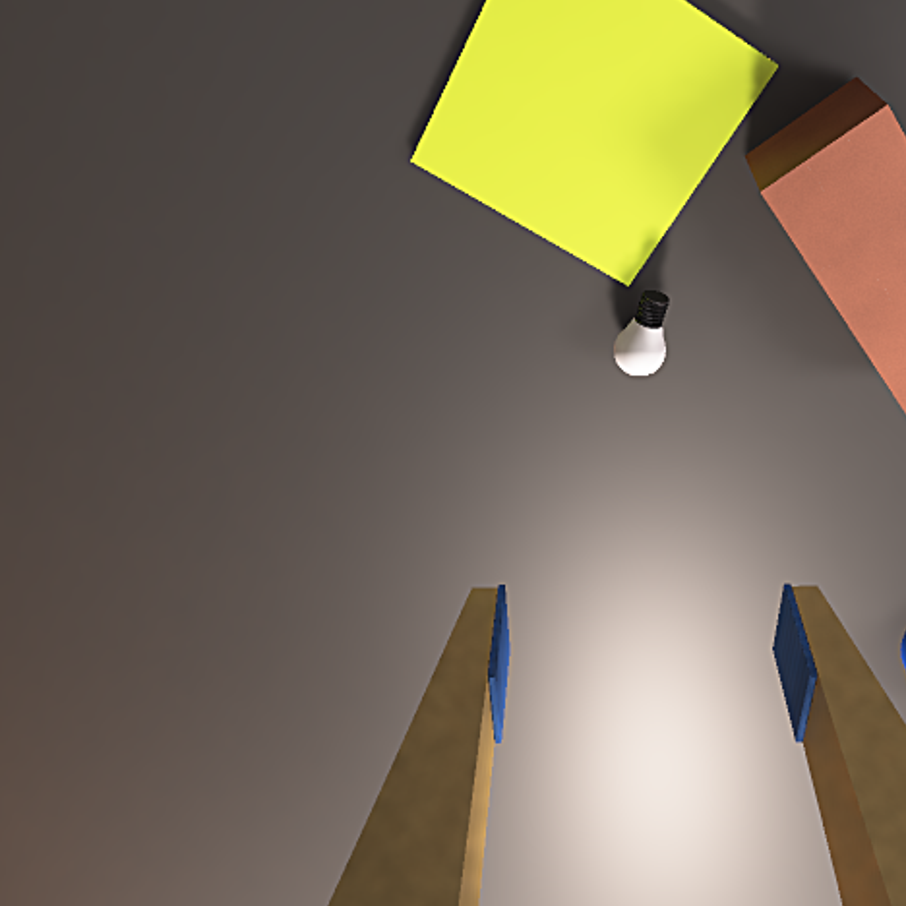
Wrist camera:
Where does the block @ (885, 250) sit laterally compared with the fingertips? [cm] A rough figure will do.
Right by 10 cm.
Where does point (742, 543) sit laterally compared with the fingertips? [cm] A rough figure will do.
Right by 7 cm.
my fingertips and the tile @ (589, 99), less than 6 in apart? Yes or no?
No.
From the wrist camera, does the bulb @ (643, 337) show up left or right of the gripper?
Right.
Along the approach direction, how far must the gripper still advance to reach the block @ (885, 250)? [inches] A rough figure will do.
7 in.
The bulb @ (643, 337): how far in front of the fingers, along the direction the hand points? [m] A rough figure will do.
0.21 m.
